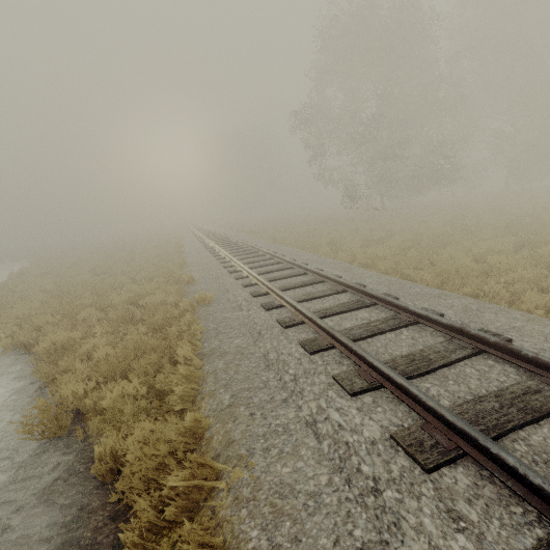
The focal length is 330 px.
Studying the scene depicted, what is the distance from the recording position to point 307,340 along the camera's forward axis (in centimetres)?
529

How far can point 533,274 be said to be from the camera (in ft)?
26.5

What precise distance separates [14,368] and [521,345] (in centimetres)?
1037

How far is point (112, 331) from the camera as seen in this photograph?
872 cm

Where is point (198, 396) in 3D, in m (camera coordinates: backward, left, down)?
(-4.92, 1.12, 1.82)

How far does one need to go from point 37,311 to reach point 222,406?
9.61 metres

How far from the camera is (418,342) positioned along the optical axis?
4766 mm

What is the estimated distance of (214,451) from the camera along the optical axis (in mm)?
3663

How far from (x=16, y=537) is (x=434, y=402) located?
181 inches

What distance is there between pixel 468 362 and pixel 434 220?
18093 mm

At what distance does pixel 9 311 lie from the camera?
40.2 ft

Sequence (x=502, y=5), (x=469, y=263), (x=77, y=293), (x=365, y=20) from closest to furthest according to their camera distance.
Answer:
(x=469, y=263) → (x=77, y=293) → (x=365, y=20) → (x=502, y=5)

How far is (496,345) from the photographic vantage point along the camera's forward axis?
4008mm

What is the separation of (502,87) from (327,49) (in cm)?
1639

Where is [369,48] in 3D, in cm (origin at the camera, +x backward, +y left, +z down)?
(-2444, -699, -1650)

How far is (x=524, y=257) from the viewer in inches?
356

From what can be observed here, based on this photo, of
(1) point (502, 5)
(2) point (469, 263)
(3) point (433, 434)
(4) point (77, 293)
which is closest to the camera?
(3) point (433, 434)

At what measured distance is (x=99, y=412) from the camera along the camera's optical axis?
5372mm

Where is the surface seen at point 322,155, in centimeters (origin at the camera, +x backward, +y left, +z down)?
(-2987, -430, -1066)

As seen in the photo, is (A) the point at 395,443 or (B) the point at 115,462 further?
(B) the point at 115,462

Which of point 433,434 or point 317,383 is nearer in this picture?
point 433,434

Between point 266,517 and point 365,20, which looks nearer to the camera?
point 266,517

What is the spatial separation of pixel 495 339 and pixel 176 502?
407 cm
